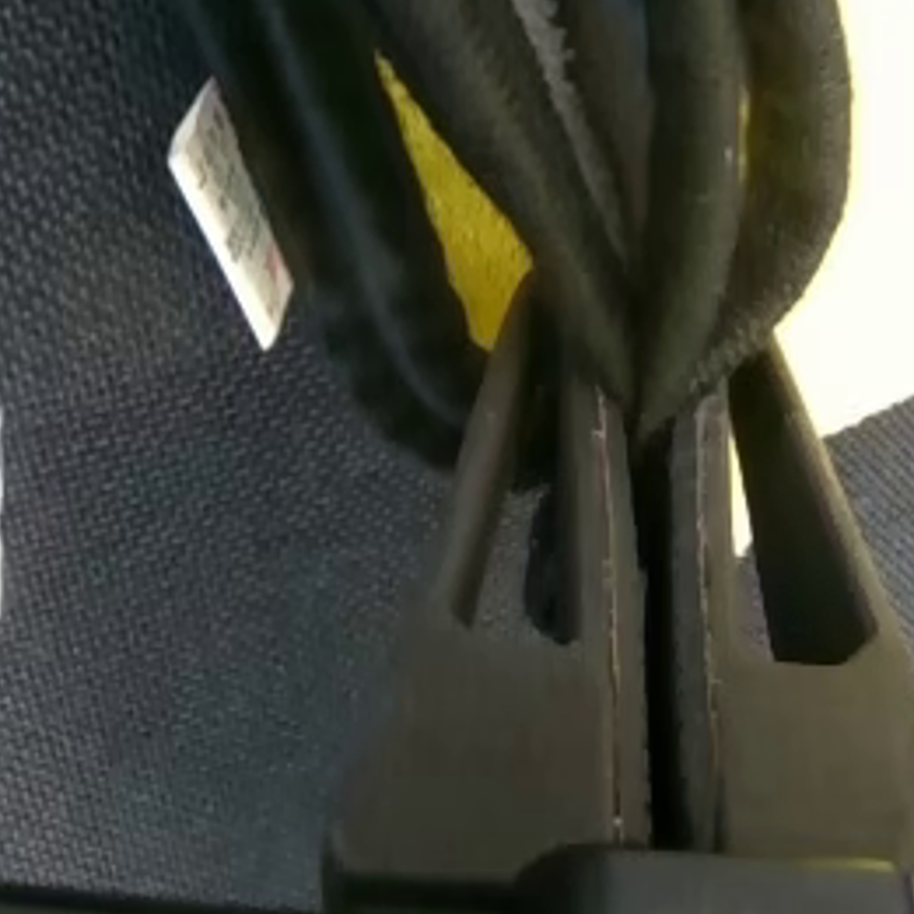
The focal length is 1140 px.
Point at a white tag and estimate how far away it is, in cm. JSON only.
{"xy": [225, 211], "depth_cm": 12.0}
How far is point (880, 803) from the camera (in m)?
0.082
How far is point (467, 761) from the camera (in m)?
0.086
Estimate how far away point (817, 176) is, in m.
0.113
